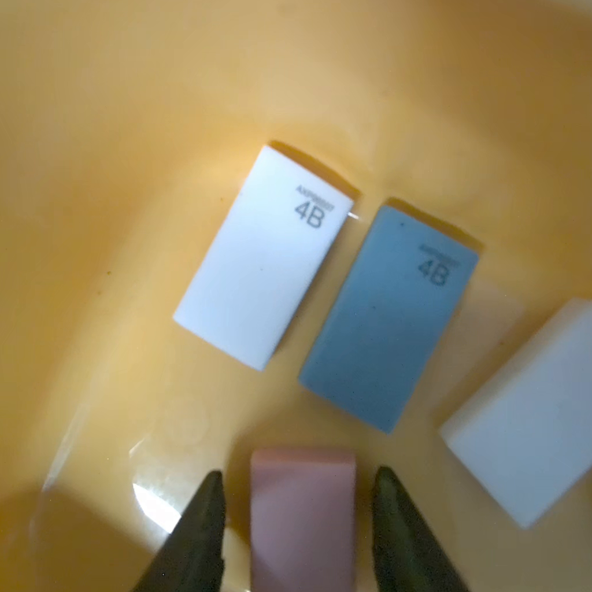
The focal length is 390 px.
### If a tape measure were stretched from the pink eraser at (x=303, y=481) to the white eraser at (x=576, y=387), which way would it unroll in the image, left or right?
right

### If the pink eraser at (x=303, y=481) were nudged slightly leftward in the image, would it get farther sideways from the white eraser at (x=576, y=387)?
yes

### Would the right arm have the shorter reach to the blue eraser at (x=399, y=295), if arms stood at the photo's left and right edges?
yes

### Cutting away the image from the top down, is the white eraser at (x=576, y=387) gone before the blue eraser at (x=399, y=295)?
no

